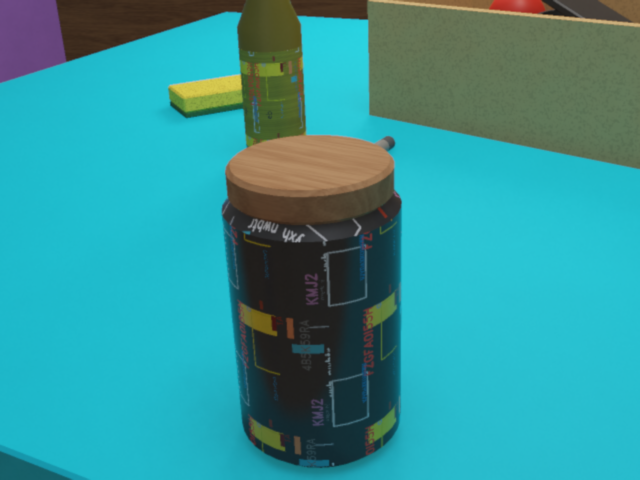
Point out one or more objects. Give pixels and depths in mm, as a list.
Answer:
- jar (315, 296): 333 mm

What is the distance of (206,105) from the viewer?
898mm

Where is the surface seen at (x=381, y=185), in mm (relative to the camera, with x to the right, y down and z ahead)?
(25, -22, 331)

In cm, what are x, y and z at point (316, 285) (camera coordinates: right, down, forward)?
(-0.1, 1.8, 33.1)

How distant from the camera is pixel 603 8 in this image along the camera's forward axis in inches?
30.45

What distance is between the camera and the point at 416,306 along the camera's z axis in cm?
50.9

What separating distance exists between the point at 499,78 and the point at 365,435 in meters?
0.482

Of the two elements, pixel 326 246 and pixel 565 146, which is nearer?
pixel 326 246

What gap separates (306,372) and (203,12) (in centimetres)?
429.2

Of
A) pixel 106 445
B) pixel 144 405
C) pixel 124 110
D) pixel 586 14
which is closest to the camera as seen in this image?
pixel 106 445

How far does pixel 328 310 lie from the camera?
0.336 metres

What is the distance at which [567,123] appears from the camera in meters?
0.734

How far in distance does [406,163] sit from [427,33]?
146 millimetres

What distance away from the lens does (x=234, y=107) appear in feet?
2.997

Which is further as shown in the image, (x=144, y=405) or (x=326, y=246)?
(x=144, y=405)

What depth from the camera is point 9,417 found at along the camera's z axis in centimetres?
42.2

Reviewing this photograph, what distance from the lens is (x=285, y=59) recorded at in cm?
70.9

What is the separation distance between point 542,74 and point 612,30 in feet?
0.243
